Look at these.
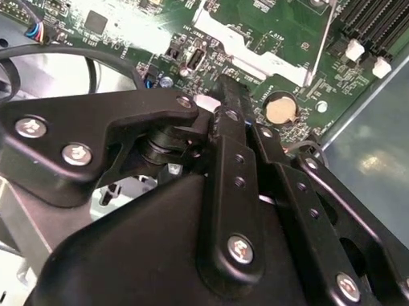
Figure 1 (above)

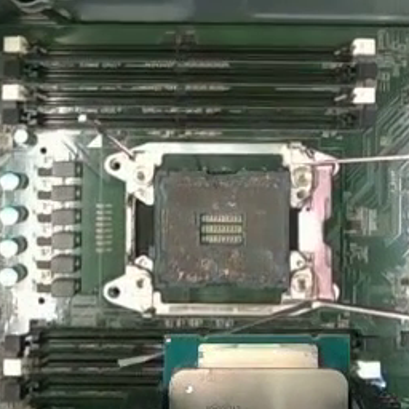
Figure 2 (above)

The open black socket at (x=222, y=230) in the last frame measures 0.070 m across.
